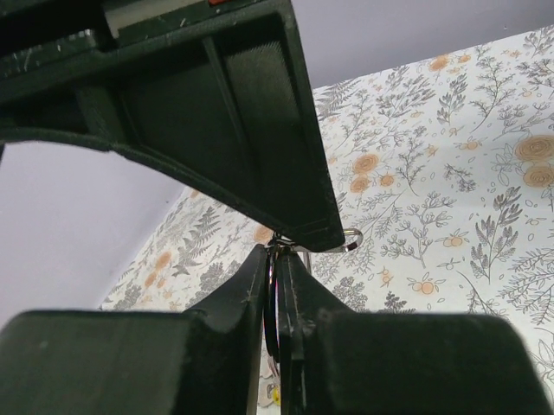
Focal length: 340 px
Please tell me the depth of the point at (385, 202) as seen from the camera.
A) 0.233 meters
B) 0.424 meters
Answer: B)
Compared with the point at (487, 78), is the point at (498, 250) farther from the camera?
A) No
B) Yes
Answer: A)
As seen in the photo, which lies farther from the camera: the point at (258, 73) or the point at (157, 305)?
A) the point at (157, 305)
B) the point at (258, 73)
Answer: A)
